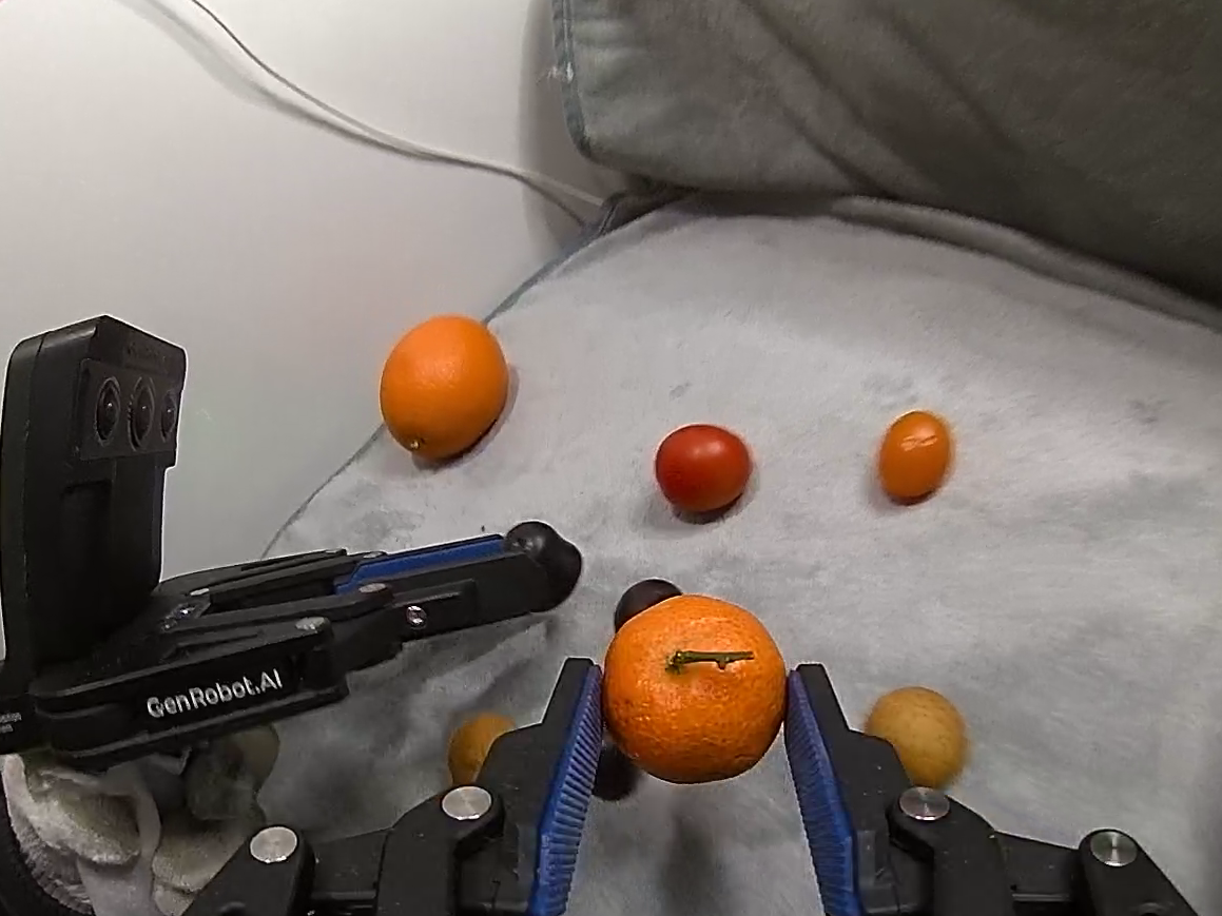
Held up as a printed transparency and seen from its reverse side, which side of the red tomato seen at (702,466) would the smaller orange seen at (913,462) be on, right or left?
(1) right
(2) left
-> (2)
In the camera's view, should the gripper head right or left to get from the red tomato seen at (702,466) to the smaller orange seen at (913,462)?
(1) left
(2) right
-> (2)
